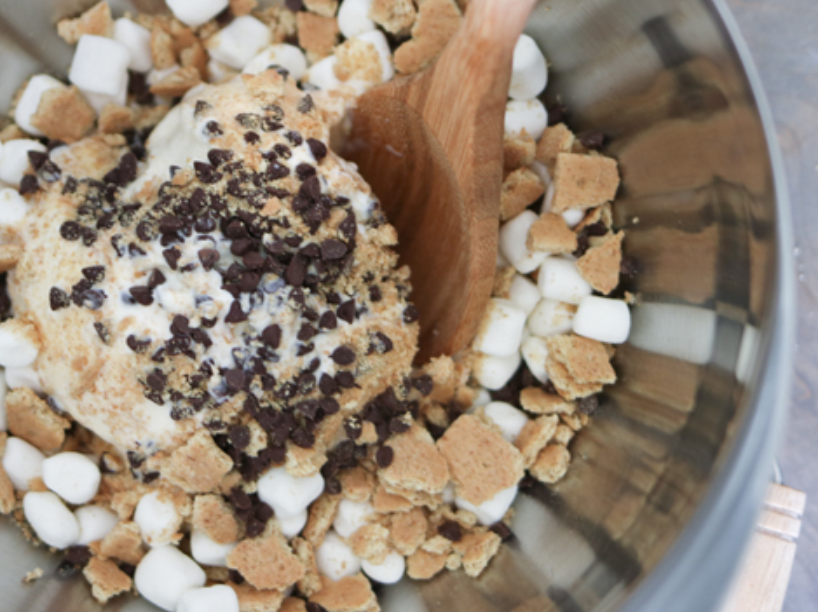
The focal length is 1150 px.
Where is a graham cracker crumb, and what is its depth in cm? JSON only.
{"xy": [480, 459], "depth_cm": 27.4}
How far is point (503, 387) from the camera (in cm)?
28.9
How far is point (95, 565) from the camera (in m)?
0.27
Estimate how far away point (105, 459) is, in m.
0.28
